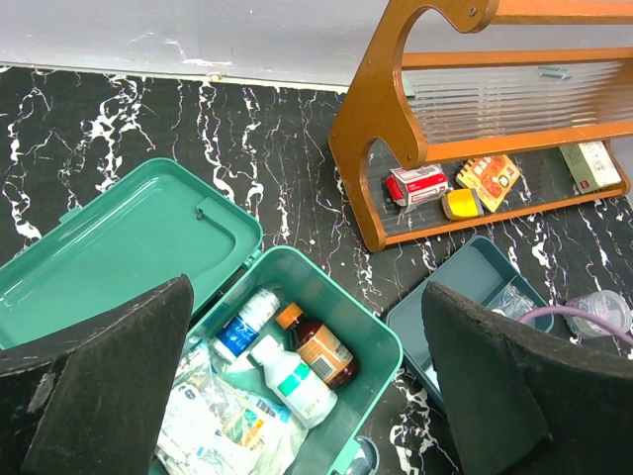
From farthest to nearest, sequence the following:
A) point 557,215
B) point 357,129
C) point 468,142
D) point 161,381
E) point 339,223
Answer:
point 557,215 → point 339,223 → point 357,129 → point 468,142 → point 161,381

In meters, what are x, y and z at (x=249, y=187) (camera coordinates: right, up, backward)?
(-0.078, 0.069, -0.510)

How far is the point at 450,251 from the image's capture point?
54.9 centimetres

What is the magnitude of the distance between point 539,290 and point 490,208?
0.14 metres

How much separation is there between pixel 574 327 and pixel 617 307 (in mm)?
59

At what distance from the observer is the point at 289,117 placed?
570 millimetres

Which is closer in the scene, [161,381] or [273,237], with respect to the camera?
[161,381]

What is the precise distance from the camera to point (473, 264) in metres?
0.55

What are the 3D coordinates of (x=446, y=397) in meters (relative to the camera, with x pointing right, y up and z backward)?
(0.043, -0.049, -0.121)

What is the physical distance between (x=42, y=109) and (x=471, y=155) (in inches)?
20.37

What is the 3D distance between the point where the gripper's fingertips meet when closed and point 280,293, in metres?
0.29

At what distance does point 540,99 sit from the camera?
19.03 inches

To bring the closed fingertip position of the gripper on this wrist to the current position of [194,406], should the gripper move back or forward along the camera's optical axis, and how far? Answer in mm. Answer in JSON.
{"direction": "forward", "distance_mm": 184}

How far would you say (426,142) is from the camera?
390mm

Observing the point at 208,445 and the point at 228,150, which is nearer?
the point at 208,445

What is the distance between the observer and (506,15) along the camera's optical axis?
28.2 centimetres

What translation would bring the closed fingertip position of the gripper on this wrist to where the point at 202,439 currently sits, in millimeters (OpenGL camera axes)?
(-89, -150, -176)

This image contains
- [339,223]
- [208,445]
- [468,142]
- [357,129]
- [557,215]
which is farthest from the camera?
[557,215]

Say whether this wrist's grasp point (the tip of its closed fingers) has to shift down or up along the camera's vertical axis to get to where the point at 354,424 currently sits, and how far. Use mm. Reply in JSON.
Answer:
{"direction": "down", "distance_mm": 133}

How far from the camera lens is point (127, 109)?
51.0cm

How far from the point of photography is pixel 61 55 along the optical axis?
509mm

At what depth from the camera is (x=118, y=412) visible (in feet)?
0.31

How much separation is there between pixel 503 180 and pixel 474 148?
0.23 metres

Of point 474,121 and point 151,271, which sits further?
point 474,121

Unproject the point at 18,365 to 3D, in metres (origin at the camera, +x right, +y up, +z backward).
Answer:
(-0.052, -0.022, -0.069)

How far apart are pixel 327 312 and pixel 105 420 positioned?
12.65 inches
